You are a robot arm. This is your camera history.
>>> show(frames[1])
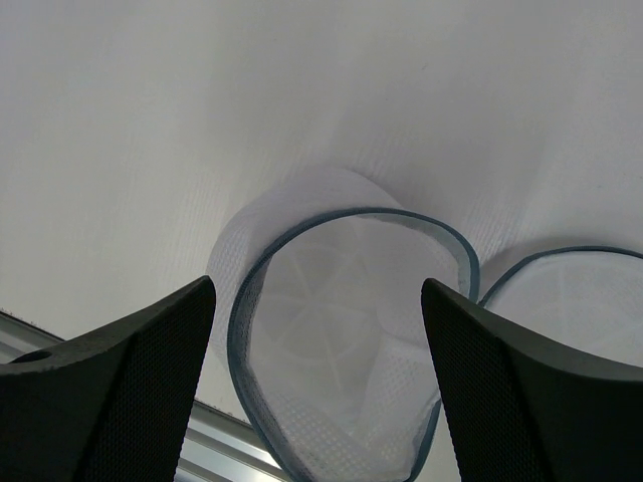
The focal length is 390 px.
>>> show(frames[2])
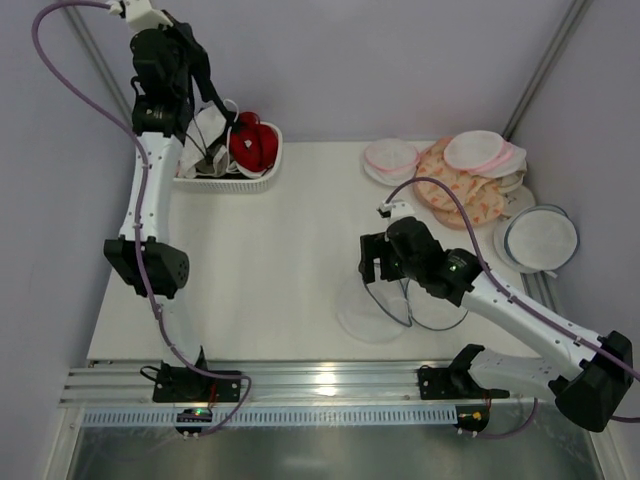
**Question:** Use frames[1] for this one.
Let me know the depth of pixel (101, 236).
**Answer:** 12.3 inches

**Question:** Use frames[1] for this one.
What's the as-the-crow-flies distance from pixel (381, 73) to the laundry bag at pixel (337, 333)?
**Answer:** 7.2 inches

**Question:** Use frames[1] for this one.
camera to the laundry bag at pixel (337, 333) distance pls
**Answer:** 11.3 inches

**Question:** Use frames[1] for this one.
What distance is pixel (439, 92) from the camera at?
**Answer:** 10.0 inches

